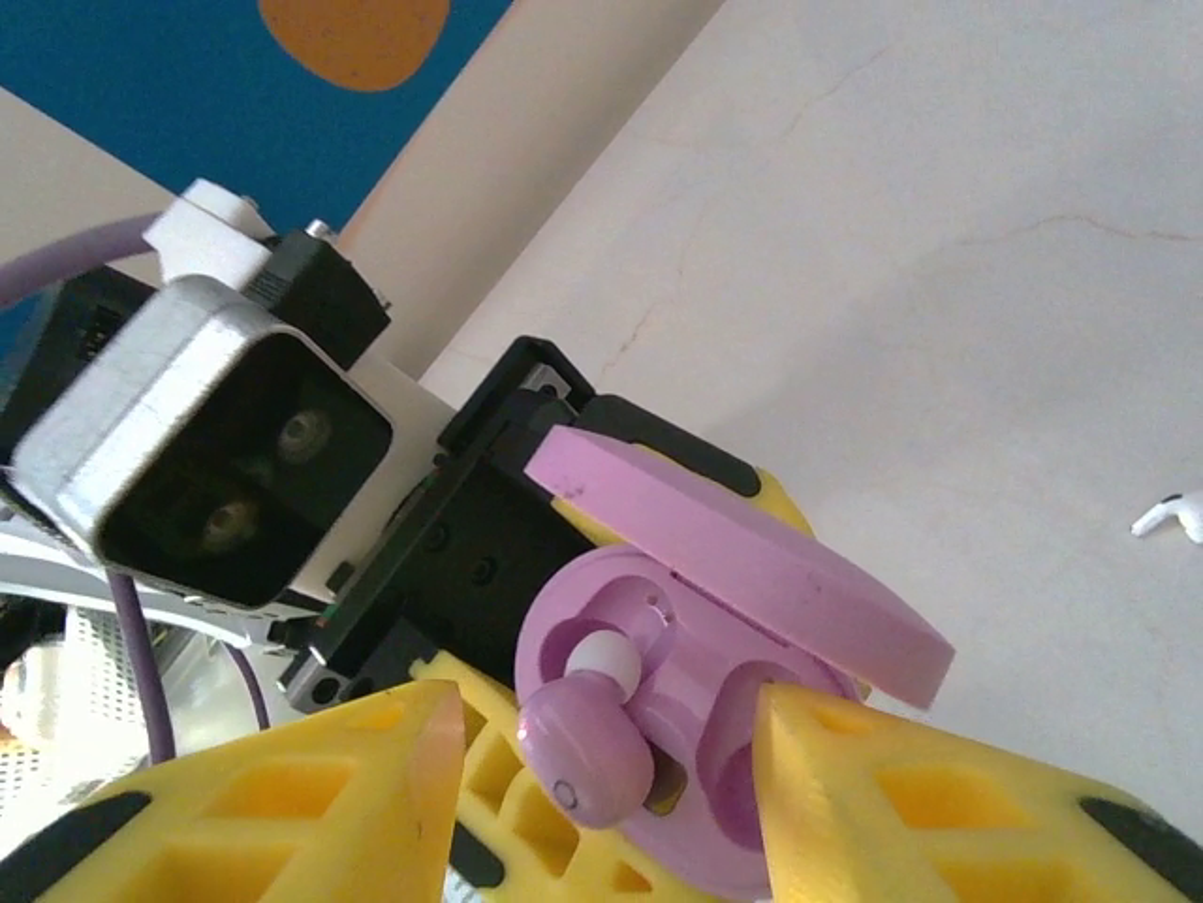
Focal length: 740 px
Input: Is the breadth of the pale purple earbud smaller than 3 cm? (yes/no)
Output: Yes
Input: Estimate depth: the pale purple earbud. I need it in centimeters. No need to be exact.
Output: 10
